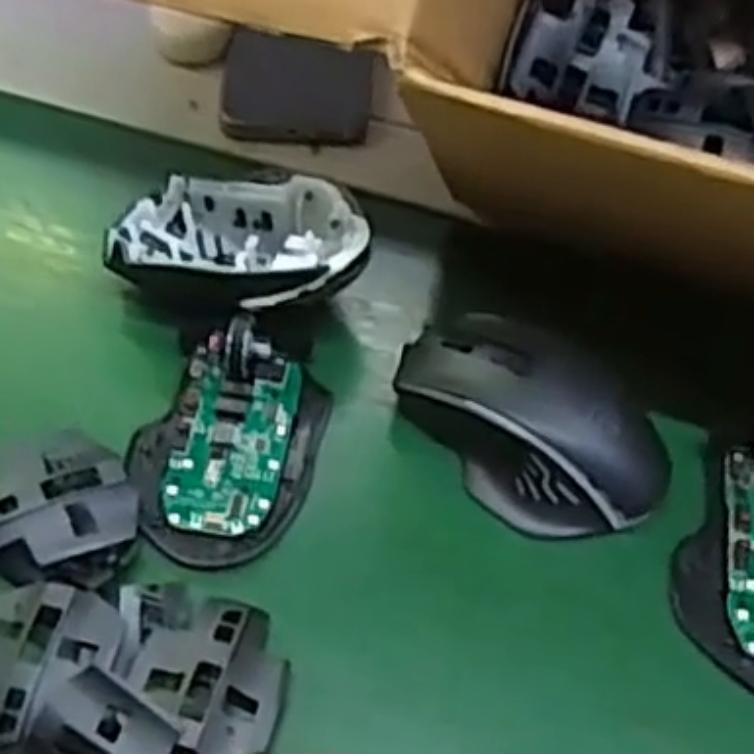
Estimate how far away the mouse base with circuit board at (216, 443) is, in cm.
46.8
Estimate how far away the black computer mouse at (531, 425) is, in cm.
46.8
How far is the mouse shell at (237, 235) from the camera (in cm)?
51.1
